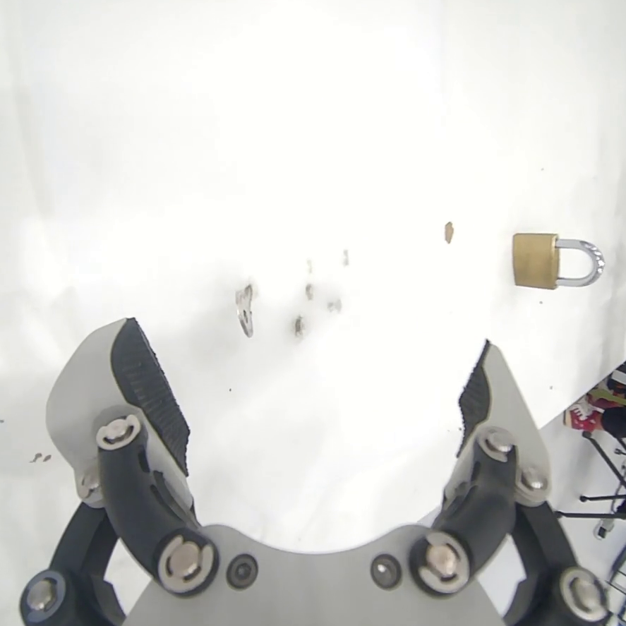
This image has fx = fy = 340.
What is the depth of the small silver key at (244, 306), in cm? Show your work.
Actual size ≈ 2.3 cm
Opposite edges: (244, 286), (244, 334)
Size in pixels = 334 − 286 = 48 px
Distance from the camera = focal length × actual size / size in pixels = 340 × 2.3 / 48 = 16.3 cm
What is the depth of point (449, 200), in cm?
22.6
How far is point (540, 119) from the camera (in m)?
0.262
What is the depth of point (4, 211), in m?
0.109
